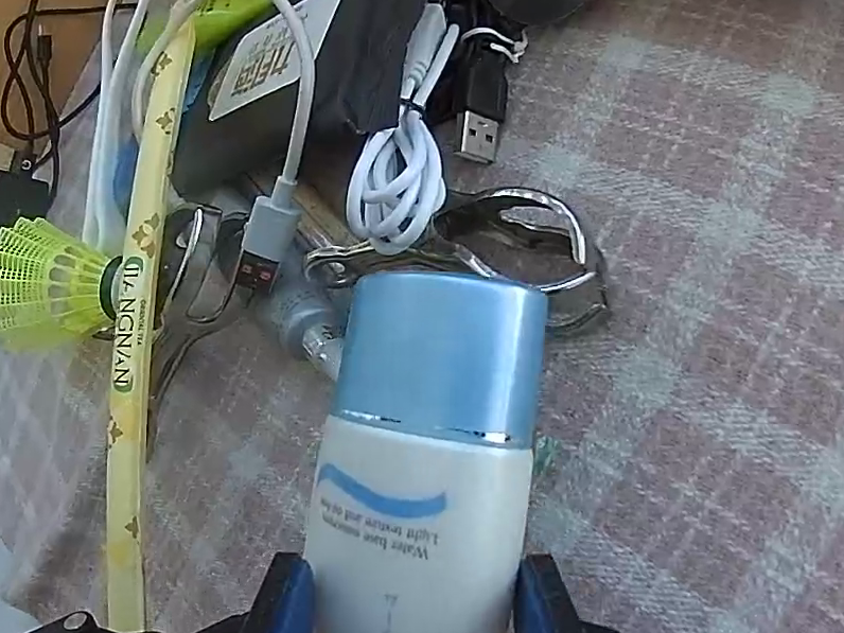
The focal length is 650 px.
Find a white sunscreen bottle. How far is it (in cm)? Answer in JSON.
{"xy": [423, 472], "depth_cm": 10.3}
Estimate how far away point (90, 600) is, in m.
0.242
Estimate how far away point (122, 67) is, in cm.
27.2
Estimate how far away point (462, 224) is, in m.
0.156
